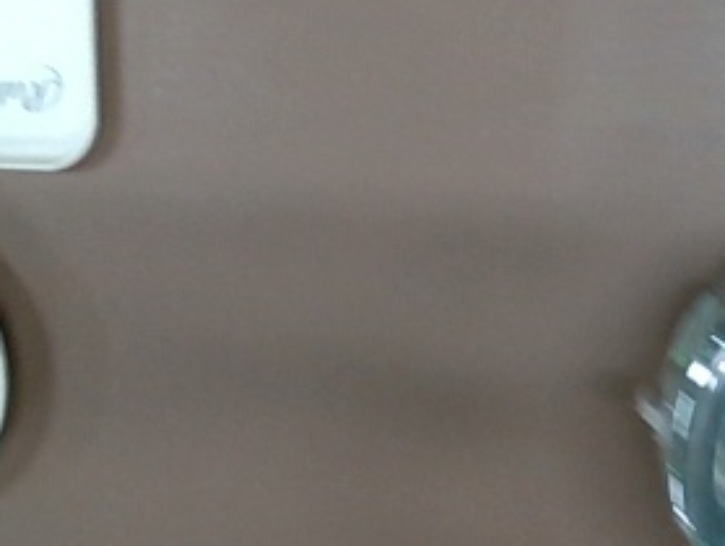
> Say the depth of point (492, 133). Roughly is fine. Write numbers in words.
Fifty-seven centimetres.
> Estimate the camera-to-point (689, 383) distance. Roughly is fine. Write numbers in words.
Forty-four centimetres.
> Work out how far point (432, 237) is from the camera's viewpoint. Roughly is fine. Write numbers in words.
Fifty-nine centimetres.
